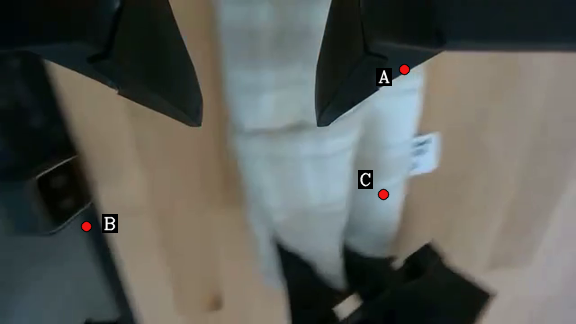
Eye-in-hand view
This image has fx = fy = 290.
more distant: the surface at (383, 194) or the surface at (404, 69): surface at (383, 194)
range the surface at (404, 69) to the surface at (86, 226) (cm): 29.3
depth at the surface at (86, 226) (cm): 25.9
